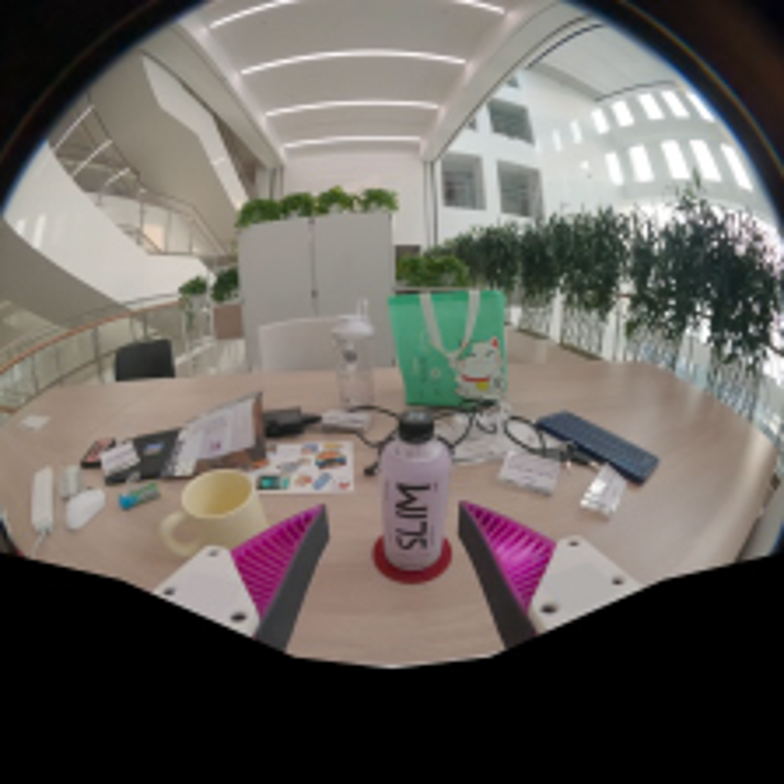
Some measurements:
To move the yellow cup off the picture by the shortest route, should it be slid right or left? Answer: Left
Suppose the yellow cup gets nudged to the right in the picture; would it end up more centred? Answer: Yes
